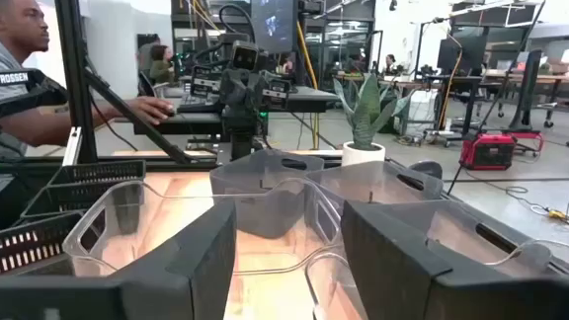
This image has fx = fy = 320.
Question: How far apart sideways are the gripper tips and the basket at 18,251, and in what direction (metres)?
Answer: Left 0.318 metres

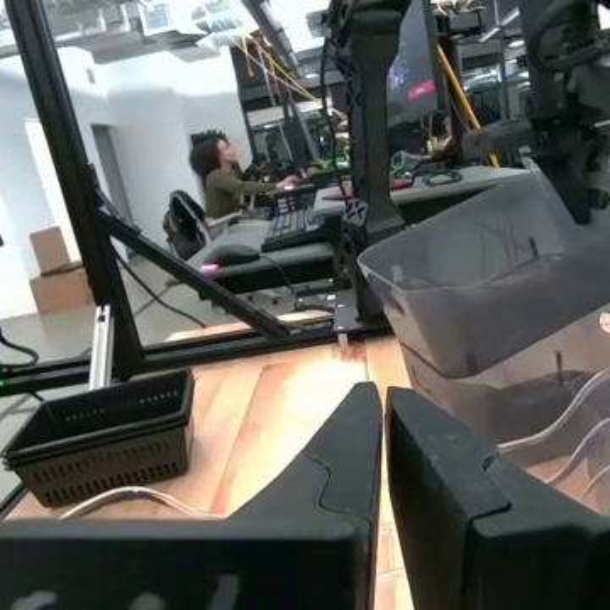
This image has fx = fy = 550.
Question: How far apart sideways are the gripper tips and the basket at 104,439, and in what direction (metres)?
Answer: Left 0.213 metres

